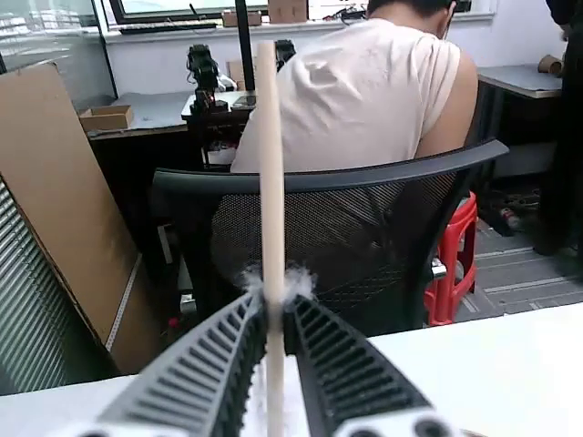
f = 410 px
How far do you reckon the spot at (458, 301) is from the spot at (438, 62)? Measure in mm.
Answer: about 1194 millimeters
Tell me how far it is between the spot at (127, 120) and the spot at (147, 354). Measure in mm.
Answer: about 851 millimeters
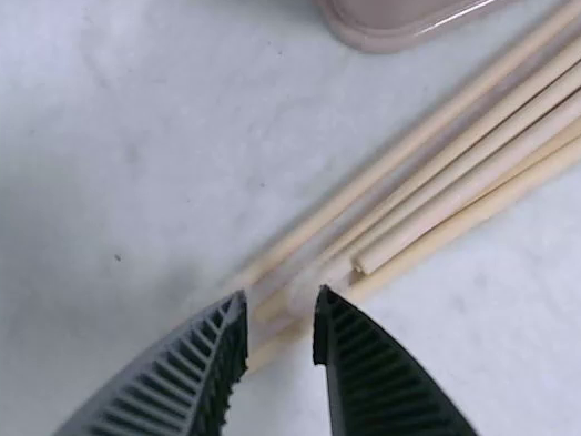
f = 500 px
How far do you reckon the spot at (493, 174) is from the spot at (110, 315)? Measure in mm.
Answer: about 124 millimeters
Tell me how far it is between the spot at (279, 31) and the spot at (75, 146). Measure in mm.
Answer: about 78 millimeters
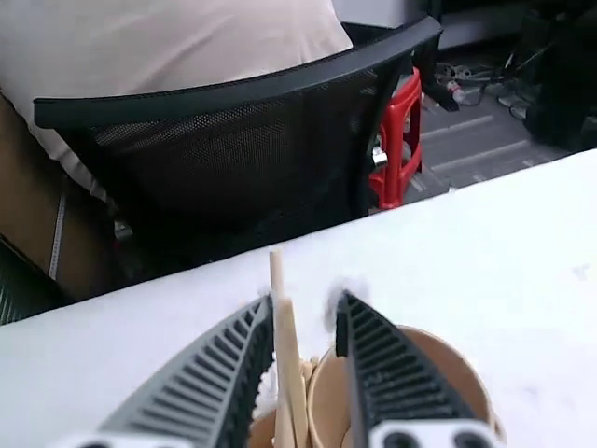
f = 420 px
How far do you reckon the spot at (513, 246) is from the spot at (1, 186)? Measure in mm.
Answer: about 1172 millimeters
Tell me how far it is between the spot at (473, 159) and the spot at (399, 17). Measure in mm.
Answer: about 956 millimeters
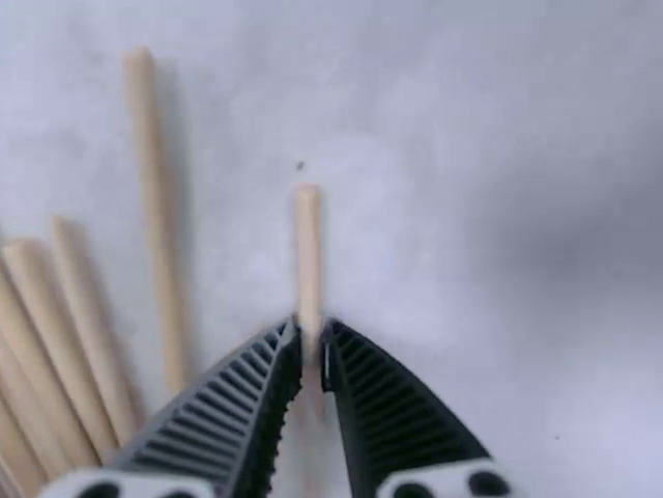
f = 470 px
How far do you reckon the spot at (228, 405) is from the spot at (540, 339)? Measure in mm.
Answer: about 87 millimeters
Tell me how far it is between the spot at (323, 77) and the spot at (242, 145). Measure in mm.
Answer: about 23 millimeters
